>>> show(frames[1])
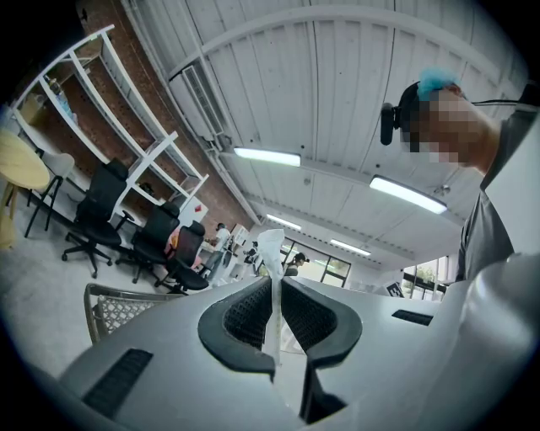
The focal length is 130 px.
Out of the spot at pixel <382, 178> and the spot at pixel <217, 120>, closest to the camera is the spot at pixel <382, 178>.
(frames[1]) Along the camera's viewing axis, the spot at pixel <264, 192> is 375 centimeters out.
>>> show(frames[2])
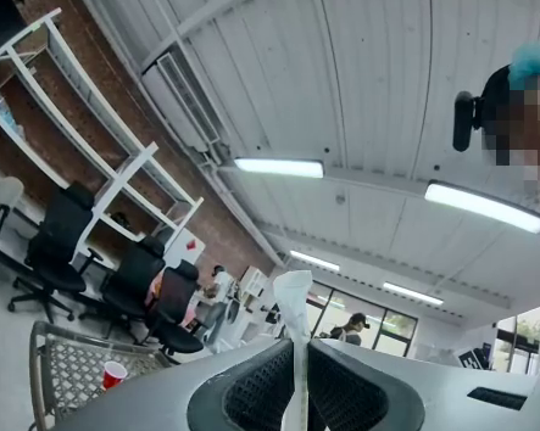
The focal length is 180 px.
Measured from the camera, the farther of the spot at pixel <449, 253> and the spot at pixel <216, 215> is the spot at pixel <216, 215>.
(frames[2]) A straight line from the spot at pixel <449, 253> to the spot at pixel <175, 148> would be 446 centimeters long.
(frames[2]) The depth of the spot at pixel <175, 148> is 288 centimeters.
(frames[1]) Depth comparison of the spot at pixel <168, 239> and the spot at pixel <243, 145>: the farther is the spot at pixel <243, 145>.
